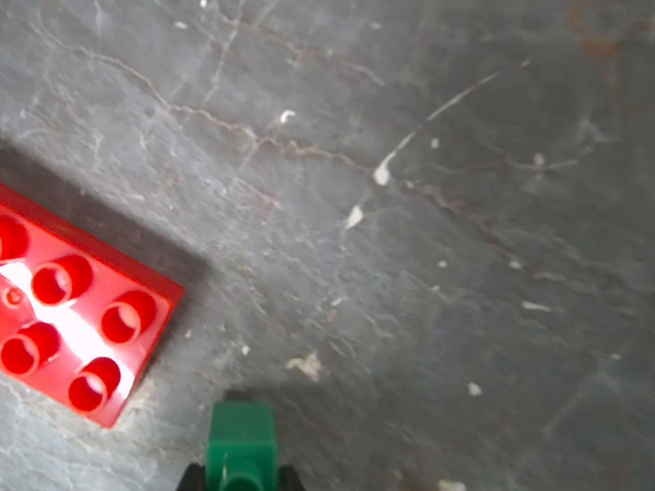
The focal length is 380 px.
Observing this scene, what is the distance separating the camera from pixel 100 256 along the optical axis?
3.15 inches

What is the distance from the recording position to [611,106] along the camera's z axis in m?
0.117

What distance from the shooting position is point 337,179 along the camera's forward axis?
0.104m

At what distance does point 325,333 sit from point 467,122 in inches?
2.46

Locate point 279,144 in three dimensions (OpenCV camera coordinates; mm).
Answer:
(-13, -24, 100)

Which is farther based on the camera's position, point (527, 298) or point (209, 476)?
point (527, 298)

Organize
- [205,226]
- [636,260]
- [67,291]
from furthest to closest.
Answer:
[636,260], [205,226], [67,291]

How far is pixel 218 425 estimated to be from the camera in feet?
0.281

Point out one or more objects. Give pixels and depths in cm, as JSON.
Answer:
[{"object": "dark-green brick", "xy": [242, 435], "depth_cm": 8.2}]

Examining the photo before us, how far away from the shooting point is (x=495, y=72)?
0.110 meters

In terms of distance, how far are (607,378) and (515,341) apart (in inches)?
1.08

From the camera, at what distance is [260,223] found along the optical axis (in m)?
0.100

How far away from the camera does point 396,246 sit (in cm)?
10.8

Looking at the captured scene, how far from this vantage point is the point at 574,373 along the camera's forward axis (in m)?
0.120

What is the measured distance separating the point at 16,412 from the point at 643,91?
0.602 feet

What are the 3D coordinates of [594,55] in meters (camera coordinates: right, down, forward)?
(0.065, -0.044, 0.115)

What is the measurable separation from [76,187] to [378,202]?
0.079m

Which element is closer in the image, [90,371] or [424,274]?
[90,371]
